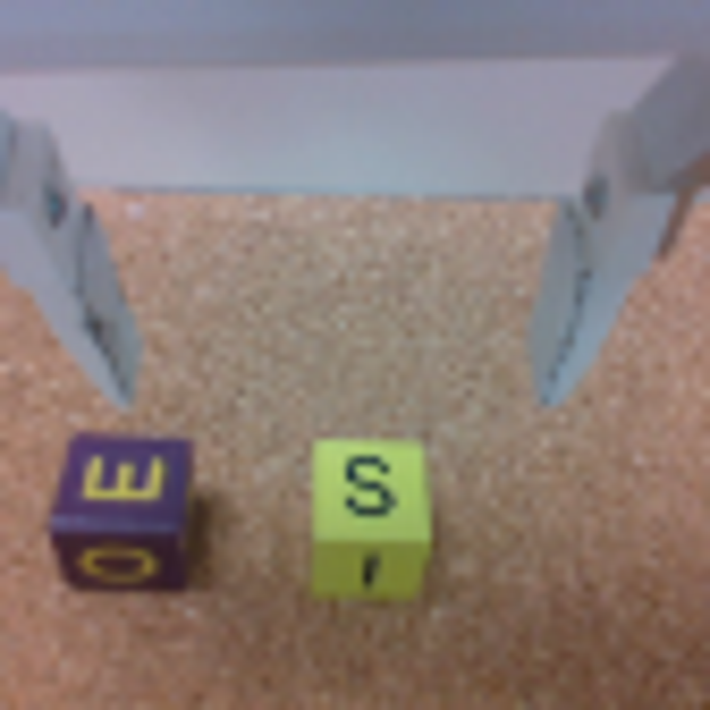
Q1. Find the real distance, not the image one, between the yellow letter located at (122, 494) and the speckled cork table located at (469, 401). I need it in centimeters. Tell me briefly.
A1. About 14 centimeters, straight-line.

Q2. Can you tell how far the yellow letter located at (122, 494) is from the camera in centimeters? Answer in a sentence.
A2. The yellow letter located at (122, 494) sits about 26 centimeters away.

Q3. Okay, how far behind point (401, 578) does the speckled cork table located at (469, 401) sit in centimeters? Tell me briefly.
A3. Around 6 centimeters, I think.

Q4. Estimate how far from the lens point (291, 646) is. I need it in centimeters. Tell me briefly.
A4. 27 centimeters from the camera.

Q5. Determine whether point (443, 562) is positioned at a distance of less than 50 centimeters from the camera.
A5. yes

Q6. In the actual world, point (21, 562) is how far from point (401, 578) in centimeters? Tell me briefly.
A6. approx 12 centimeters

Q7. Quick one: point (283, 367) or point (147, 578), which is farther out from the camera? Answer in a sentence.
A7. Point (283, 367) is more distant.

